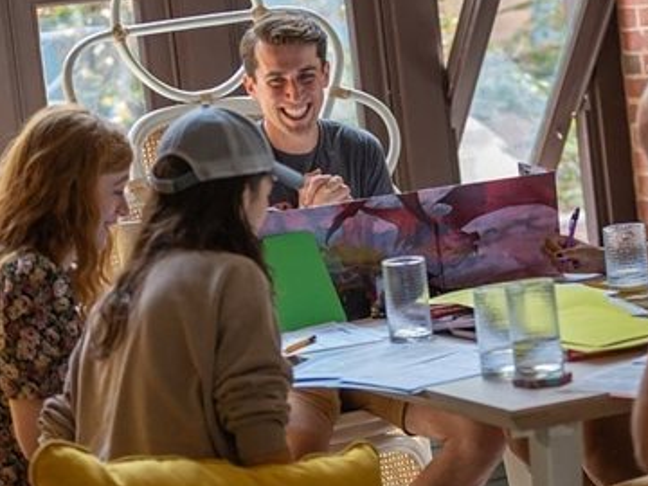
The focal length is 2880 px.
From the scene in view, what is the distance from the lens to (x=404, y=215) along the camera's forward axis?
17.0ft

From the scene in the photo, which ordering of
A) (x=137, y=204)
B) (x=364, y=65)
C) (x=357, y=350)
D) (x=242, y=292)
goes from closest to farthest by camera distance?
(x=242, y=292)
(x=357, y=350)
(x=137, y=204)
(x=364, y=65)

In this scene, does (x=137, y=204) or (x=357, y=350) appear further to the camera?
(x=137, y=204)

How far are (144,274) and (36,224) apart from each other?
64 centimetres

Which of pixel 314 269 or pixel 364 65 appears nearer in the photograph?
pixel 314 269

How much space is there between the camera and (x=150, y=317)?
4.03 metres

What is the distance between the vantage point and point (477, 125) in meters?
7.71

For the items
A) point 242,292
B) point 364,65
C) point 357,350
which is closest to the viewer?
point 242,292

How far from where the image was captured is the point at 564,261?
540 centimetres

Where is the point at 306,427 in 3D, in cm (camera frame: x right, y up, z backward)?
(-3, -34, -527)

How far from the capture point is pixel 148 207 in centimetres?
428

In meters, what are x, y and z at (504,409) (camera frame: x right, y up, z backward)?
(0.25, -0.23, -3.96)

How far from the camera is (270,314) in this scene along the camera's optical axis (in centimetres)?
406

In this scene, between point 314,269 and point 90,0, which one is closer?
point 314,269

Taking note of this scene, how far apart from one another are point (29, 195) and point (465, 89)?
293 centimetres

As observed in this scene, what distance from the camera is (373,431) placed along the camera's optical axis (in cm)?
556

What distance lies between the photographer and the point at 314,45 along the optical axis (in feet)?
20.9

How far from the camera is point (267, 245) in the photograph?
510 cm

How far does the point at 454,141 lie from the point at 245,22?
2.19 feet

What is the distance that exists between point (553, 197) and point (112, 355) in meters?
1.42

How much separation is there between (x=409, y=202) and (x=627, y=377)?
1102 mm

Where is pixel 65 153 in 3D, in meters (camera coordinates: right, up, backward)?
(-0.43, 0.15, -4.80)

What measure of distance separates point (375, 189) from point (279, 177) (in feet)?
2.28
